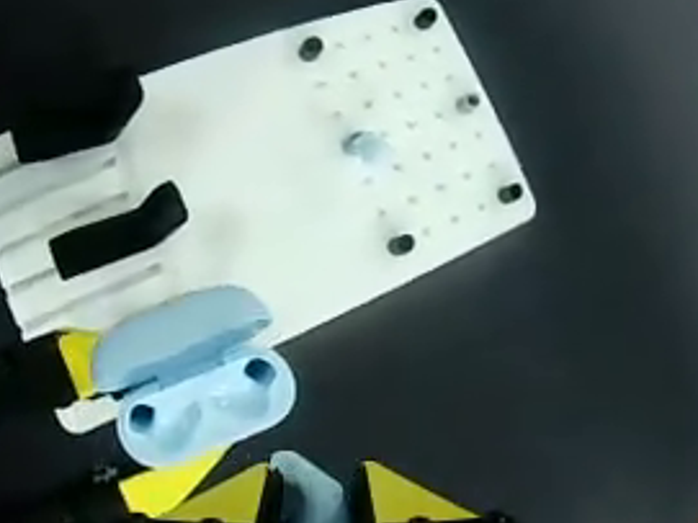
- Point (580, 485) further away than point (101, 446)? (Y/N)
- Y
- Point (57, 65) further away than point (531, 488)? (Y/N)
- N
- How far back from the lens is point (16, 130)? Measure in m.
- approximately 0.217 metres
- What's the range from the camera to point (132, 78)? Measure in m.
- approximately 0.224 metres
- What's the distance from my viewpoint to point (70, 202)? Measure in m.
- approximately 0.244 metres
